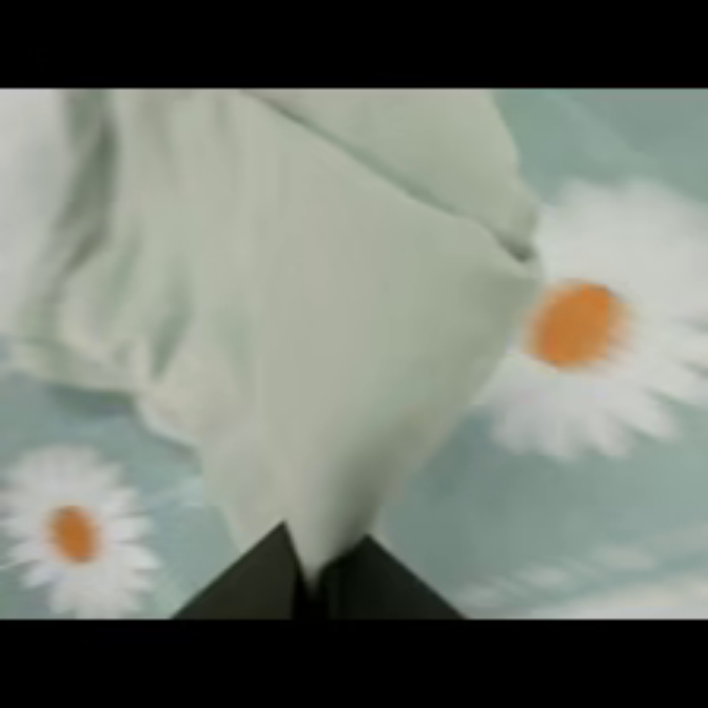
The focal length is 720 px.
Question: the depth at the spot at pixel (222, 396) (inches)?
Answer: 14 in

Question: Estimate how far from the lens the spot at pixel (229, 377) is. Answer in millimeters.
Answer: 359 mm

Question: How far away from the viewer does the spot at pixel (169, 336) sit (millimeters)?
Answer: 369 mm

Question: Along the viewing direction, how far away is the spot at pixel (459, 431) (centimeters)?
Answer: 33 cm

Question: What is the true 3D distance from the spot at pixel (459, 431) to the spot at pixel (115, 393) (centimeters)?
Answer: 19 cm

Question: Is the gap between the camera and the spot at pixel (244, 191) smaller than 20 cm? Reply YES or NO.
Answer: NO

